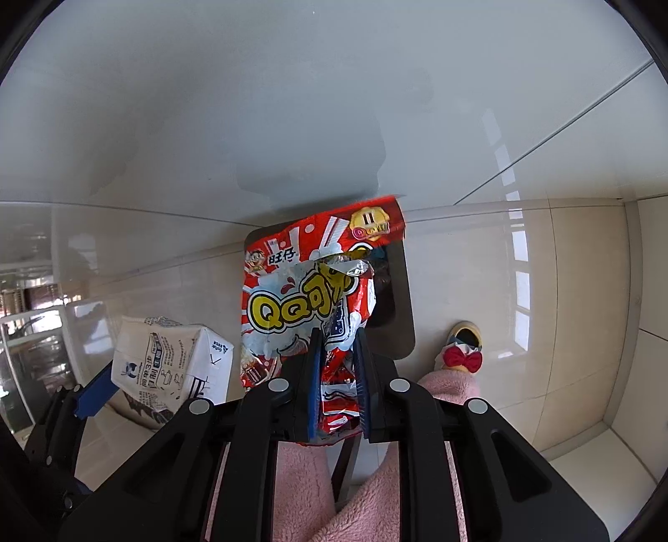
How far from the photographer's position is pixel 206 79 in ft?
0.218

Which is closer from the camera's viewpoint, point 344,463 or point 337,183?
point 337,183

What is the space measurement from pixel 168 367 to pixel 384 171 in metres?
0.238

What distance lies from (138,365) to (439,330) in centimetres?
63.0

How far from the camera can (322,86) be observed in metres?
0.089

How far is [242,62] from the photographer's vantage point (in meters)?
0.063

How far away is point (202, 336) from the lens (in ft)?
0.363

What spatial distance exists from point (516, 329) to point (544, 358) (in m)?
0.167

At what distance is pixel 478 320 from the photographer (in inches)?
22.83

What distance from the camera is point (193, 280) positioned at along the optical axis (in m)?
0.738

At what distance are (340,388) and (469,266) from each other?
578mm

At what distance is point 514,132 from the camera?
0.134 meters

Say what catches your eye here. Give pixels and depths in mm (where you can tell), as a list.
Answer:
- red bow (461, 358): 530 mm
- carton (171, 358): 113 mm
- red QQ candy wrapper (304, 292): 142 mm
- beige tiled floor (563, 313)

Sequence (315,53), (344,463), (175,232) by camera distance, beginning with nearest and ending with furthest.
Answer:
(315,53) < (175,232) < (344,463)

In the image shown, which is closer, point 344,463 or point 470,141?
point 470,141

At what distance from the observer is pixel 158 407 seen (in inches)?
4.30

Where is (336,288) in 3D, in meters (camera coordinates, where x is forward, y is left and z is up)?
(0.133, -0.002, -0.008)

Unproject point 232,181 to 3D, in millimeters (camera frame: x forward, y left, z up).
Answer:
(189, 83, 76)
